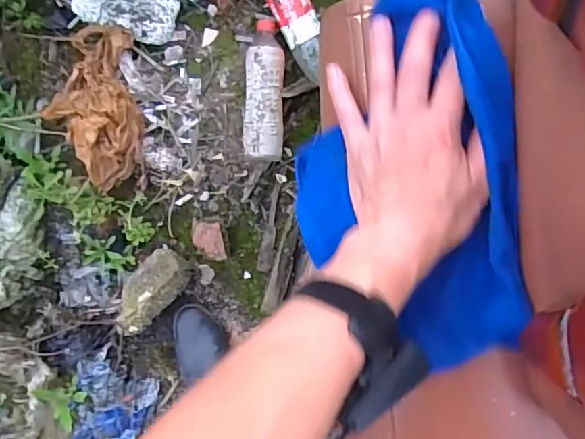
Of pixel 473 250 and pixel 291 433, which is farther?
pixel 473 250

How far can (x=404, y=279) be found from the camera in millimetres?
351

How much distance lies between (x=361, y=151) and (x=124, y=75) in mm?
646

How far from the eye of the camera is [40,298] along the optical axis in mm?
968

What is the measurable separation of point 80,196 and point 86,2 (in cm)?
31.3

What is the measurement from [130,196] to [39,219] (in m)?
0.154

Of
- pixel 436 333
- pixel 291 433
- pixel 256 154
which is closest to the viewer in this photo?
pixel 291 433

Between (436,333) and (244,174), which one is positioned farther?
(244,174)

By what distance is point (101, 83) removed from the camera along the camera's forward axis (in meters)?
0.886

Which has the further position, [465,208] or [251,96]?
[251,96]

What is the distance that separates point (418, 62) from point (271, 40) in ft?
1.916

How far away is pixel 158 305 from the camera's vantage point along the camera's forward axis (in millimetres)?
936

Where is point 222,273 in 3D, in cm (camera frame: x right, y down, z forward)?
(-13.2, 10.3, 102.1)

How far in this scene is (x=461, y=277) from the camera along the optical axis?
0.392 meters

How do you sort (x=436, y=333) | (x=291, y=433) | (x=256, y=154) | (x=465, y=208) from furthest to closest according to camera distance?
(x=256, y=154) → (x=436, y=333) → (x=465, y=208) → (x=291, y=433)

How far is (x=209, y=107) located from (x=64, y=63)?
0.846 ft

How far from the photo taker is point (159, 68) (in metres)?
0.926

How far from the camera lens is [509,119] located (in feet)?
1.210

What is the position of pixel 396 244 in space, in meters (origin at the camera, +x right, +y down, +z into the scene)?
(0.069, 0.017, 0.358)

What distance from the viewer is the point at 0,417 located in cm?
92.5

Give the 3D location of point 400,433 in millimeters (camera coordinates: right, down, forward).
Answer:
(91, 180, 454)

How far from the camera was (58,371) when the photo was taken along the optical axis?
971 mm

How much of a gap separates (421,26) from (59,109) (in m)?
0.687
